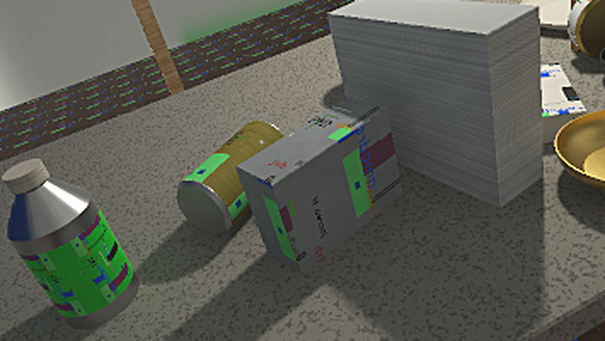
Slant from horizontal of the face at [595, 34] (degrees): 90
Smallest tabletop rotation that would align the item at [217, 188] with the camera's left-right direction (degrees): 60
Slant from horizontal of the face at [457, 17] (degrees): 0
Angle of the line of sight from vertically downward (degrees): 59
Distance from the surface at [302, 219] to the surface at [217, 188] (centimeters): 10.2
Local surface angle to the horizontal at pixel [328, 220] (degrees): 90
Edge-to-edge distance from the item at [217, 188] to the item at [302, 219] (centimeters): 3.7
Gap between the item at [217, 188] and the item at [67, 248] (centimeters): 6.7
